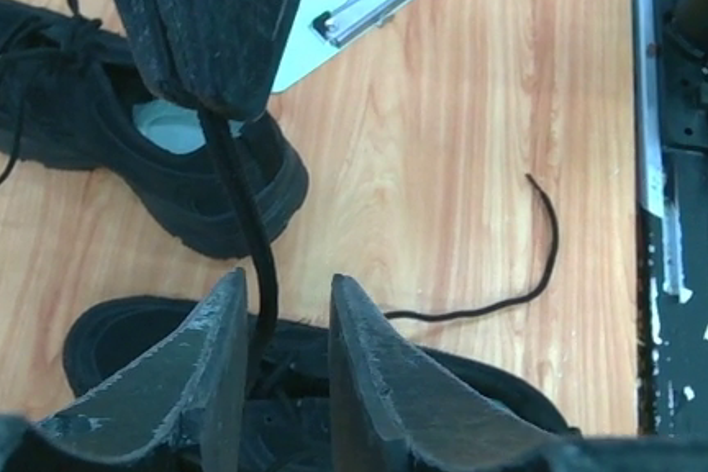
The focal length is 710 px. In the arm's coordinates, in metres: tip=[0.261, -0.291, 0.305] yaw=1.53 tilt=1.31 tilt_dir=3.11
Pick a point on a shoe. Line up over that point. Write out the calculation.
Shoe: at (28, 68)
Going straight down, the gripper lands at: (303, 416)
Error right in the image ≈ -0.160 m
Error up in the image ≈ 0.196 m
Image right, in the arm's axes = (cos(yaw), sin(yaw)) = (cos(1.53), sin(1.53)) = (0.041, 0.999)
Image up, in the arm's axes = (-sin(yaw), cos(yaw)) = (-0.999, 0.041)
Move = error right · image right + error up · image up = -0.160 · (0.041, 0.999) + 0.196 · (-0.999, 0.041) = (-0.202, -0.152) m
Goal = tip + move = (0.261, -0.291) + (-0.202, -0.152) = (0.059, -0.443) m
Length of the move = √((-0.202)² + (-0.152)²) = 0.253 m
Lined up before the move (within 0.02 m)? 0.253 ≥ 0.02, so no
